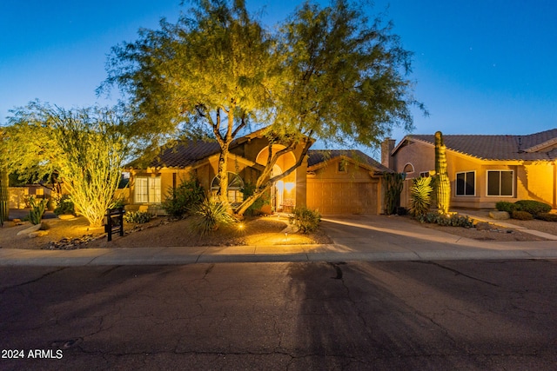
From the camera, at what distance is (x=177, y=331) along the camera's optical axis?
3.89 metres

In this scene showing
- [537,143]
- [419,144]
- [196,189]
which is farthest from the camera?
[419,144]

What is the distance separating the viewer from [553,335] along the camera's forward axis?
3.71m

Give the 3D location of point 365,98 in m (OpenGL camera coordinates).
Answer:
(2.75, 2.76, -9.02)

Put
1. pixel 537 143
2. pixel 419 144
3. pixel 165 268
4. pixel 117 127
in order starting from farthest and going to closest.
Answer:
pixel 419 144 → pixel 537 143 → pixel 117 127 → pixel 165 268

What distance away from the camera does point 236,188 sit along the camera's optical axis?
16.2 metres

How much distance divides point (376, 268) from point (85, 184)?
11600mm

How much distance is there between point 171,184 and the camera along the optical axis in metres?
16.1

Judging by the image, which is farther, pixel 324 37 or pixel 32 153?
pixel 32 153

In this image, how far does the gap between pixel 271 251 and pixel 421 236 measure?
5.97 m

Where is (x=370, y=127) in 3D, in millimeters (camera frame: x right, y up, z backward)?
(3084, 1958, -9547)

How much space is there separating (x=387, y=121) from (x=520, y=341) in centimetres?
739

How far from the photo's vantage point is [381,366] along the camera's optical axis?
3088 millimetres

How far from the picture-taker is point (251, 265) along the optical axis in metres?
7.30

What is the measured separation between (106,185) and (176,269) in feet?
24.5

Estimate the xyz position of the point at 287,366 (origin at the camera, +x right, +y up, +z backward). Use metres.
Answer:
(0.10, -1.97, -3.09)

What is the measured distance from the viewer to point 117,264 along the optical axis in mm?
7531

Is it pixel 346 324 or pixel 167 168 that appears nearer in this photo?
pixel 346 324

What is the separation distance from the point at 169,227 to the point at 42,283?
5648 mm

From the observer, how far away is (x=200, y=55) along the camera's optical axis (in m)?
8.70

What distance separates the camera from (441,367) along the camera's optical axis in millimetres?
3070

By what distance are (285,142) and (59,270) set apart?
821cm
